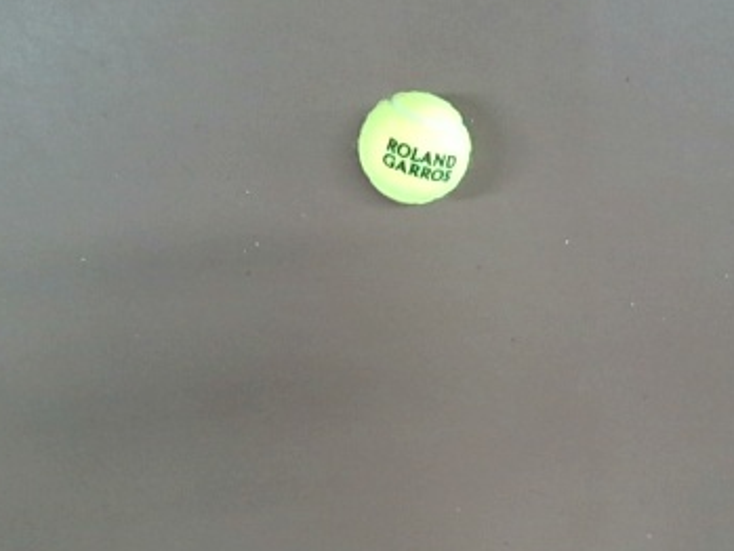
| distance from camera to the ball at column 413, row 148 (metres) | 0.477 |
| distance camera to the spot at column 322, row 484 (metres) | 0.614 |
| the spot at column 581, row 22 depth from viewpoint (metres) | 0.504 |
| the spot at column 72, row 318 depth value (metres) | 0.612 |
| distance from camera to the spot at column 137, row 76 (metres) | 0.559 |
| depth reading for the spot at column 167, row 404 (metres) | 0.618 |
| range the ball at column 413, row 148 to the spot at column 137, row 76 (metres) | 0.203 |
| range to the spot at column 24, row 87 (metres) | 0.574 |
